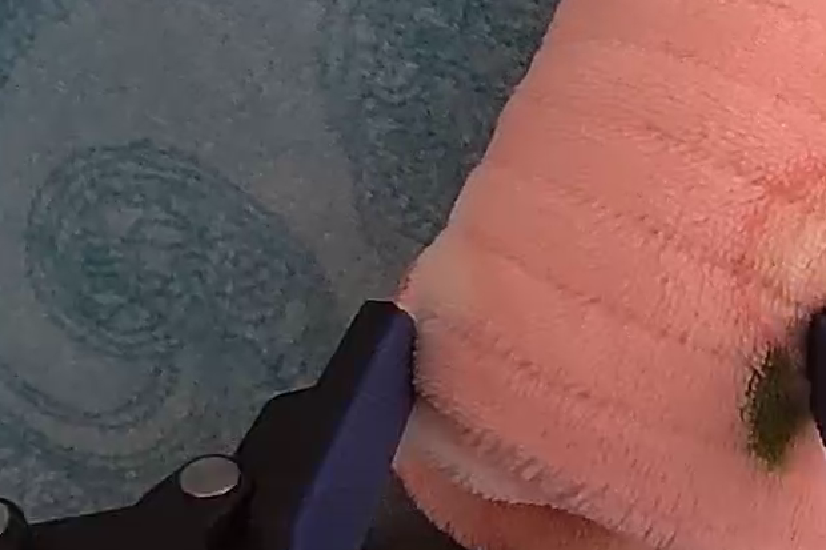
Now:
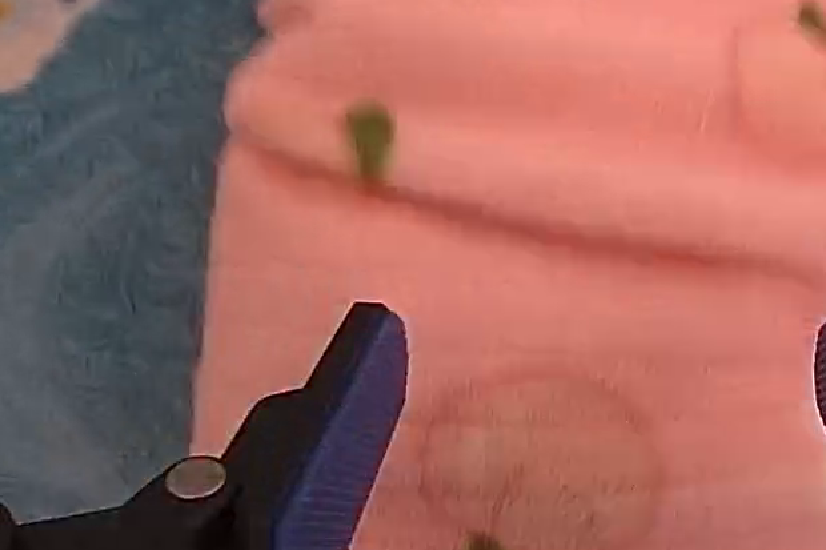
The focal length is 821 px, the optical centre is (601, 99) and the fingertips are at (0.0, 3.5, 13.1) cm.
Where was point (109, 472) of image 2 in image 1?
[347, 208]
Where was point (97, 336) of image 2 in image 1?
[406, 40]
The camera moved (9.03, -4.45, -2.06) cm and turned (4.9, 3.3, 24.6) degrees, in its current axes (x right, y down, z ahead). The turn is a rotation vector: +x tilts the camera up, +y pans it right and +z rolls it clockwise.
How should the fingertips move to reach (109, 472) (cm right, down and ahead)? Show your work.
Match in image 1: (347, 208)
Lens distortion: too large to triangulate
Depth ≈ 17.9 cm
Right of the camera ≈ -13.5 cm
Down from the camera ≈ 10.3 cm
From the fingertips = (right, down, depth) - fingertips = (-13.5, 10.3, 17.9) - (0.0, 3.5, 13.1) = (-13.5, 6.8, 4.8) cm
Between the fingers? no
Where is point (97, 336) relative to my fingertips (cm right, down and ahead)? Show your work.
Match in image 1: (406, 40)
Lens distortion: too large to triangulate
Depth ≈ 19.1 cm
Right of the camera ≈ -14.1 cm
Down from the camera ≈ 6.6 cm
From the fingertips = (right, down, depth) - fingertips = (-14.1, 6.6, 19.1) - (0.0, 3.5, 13.1) = (-14.1, 3.1, 6.0) cm
Between the fingers? no
